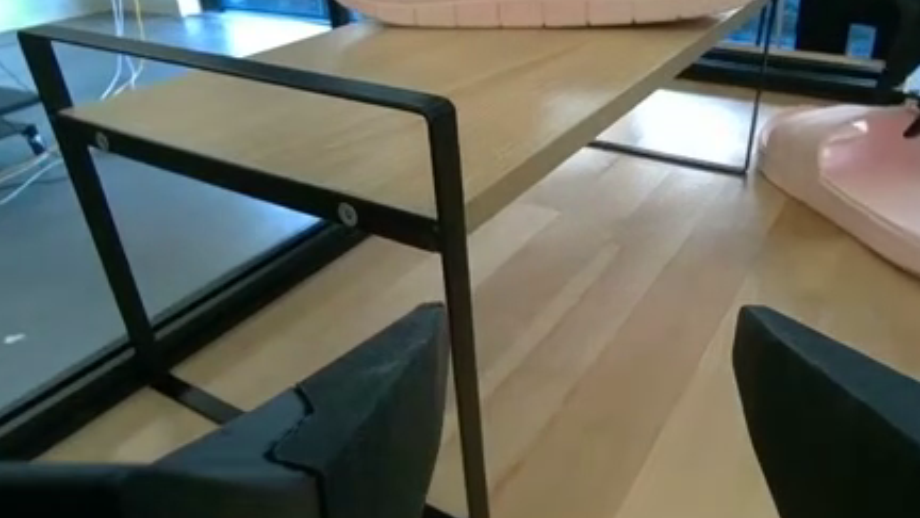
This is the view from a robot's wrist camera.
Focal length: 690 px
the light pink slide from gripper fingertips: 422 millimeters
